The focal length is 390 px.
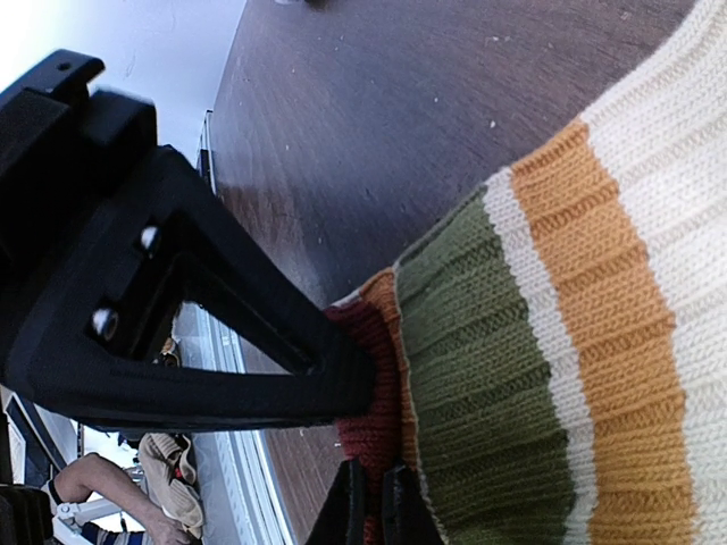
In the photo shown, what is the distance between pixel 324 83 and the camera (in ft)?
0.504

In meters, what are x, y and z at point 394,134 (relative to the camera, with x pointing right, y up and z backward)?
(0.007, 0.040, -0.108)

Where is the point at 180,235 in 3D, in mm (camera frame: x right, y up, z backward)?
(-47, 9, -88)

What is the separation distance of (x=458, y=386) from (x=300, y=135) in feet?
0.466

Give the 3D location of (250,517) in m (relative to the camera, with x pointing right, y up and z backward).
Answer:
(-0.082, -0.171, -0.221)

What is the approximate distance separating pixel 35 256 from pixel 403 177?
0.094 metres

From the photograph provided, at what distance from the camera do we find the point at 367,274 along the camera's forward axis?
117mm

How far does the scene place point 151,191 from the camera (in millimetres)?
79

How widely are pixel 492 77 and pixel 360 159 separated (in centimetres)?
5.7

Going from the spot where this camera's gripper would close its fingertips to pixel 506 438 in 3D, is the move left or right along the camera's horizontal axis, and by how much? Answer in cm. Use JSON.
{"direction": "right", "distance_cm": 2.3}

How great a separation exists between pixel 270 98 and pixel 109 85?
0.423m

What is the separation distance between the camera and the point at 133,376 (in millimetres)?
64

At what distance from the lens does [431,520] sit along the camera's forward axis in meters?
0.062

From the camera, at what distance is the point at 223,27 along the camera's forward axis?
45.8 centimetres

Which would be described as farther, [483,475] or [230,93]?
[230,93]

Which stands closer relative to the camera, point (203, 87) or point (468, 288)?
point (468, 288)

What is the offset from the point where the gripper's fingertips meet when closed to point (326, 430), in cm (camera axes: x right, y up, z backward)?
(-1.8, -0.5, -4.3)

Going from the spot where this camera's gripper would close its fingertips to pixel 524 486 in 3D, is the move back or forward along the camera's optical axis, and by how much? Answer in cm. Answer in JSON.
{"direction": "back", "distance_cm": 3.3}

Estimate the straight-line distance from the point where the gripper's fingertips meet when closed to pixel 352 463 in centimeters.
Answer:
1.1

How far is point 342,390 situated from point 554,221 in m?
0.061

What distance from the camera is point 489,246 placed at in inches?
2.68

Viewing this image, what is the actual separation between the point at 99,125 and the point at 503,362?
9.2cm

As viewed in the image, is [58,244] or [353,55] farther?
[353,55]

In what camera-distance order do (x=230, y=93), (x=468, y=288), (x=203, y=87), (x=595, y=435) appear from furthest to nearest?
(x=203, y=87), (x=230, y=93), (x=468, y=288), (x=595, y=435)

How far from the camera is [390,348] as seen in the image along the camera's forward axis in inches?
3.74

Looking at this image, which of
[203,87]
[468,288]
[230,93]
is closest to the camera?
[468,288]

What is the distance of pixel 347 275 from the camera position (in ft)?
0.416
